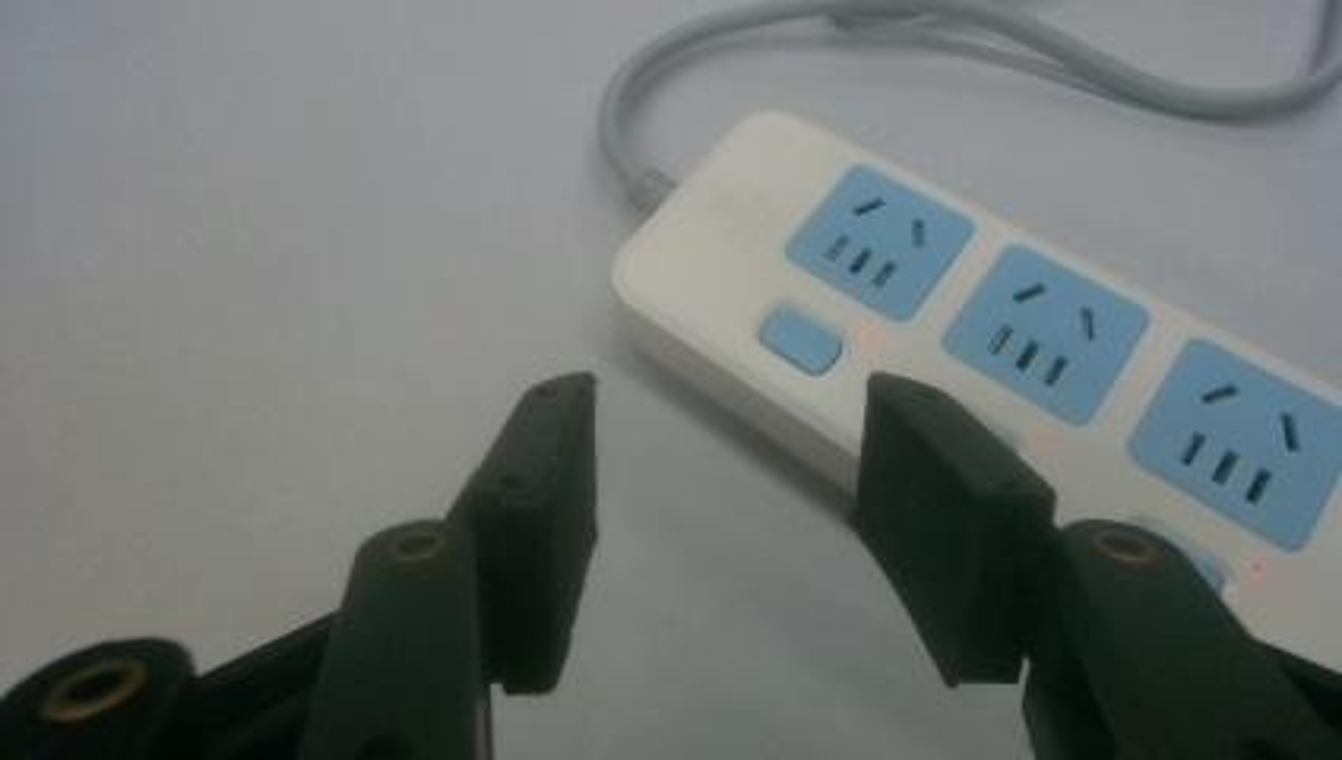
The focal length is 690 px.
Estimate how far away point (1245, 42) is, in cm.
21.4
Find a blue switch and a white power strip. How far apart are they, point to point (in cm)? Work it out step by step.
Blue switch: pixel (802, 340), depth: about 15.6 cm
White power strip: pixel (811, 273), depth: about 16.3 cm
Offset across the image: about 1.7 cm
Depth offset = 16.3 - 15.6 = 0.7 cm
Distance = sqrt(offset across the image^2 + depth offset^2) = sqrt(1.7^2 + 0.7^2) = 1.8 cm
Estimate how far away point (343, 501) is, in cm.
18.4
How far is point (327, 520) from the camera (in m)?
0.182
